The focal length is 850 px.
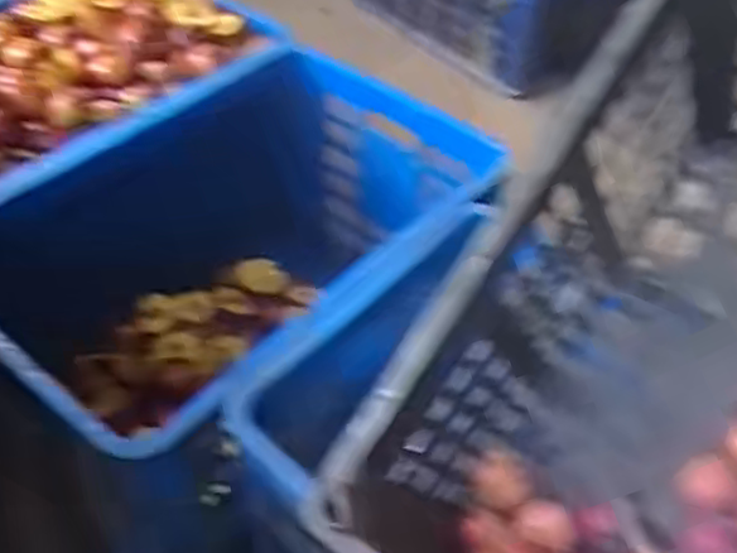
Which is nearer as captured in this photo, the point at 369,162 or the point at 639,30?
the point at 639,30

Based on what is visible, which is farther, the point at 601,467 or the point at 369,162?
the point at 369,162

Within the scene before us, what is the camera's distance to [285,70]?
3.039 ft

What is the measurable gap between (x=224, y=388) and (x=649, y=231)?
39.8 centimetres

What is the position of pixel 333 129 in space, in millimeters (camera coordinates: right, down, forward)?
(-41, -176, 1017)

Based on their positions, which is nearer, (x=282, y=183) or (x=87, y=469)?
(x=87, y=469)

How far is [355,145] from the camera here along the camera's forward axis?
1036mm

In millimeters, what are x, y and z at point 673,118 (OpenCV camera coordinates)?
(253, -131, 701)

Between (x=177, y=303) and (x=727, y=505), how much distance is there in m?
0.644

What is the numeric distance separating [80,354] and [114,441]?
0.363 metres

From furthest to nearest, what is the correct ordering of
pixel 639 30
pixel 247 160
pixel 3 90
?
pixel 247 160 > pixel 3 90 > pixel 639 30

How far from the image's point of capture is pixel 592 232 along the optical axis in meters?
0.677

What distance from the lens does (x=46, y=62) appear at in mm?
887

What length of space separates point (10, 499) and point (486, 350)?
371mm

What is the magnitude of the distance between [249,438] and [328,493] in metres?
0.129

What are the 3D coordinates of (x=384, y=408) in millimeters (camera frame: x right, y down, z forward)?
(10, 84, 540)

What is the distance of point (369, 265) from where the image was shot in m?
0.783

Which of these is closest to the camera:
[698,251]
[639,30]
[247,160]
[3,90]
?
[639,30]

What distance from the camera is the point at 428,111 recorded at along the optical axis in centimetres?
94.3

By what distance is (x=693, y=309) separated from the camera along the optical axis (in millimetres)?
740

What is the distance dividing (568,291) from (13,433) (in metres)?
0.438

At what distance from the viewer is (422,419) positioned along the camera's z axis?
588 mm

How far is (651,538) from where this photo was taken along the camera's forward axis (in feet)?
2.180
